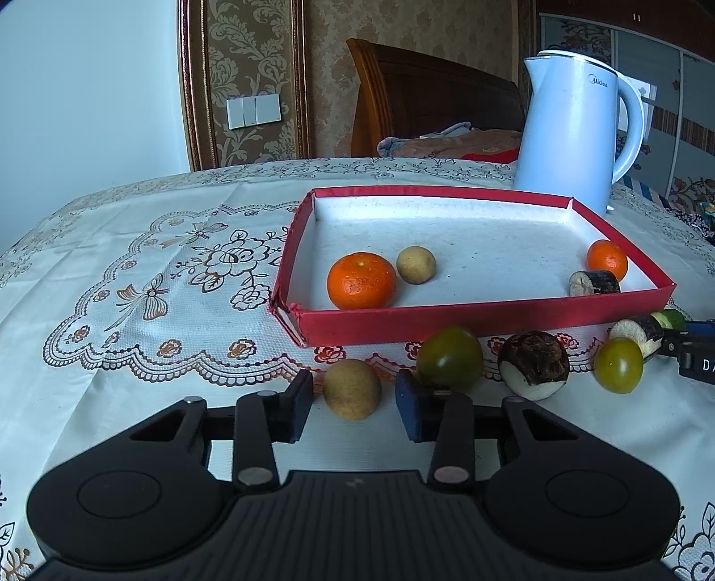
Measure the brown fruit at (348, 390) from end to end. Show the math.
Actual span ~ 2.7 cm
Opposite edges: (321, 390), (381, 390)
Apparent span = 381 - 321 = 60 px
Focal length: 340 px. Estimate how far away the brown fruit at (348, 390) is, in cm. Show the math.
Depth = focal length * actual span / apparent span = 340 * 2.7 / 60 = 15.3 cm
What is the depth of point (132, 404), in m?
0.15
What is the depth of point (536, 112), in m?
0.34
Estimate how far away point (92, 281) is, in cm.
25.7
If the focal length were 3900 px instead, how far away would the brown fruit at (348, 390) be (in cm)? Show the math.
Depth = focal length * actual span / apparent span = 3900 * 2.7 / 60 = 175.5 cm
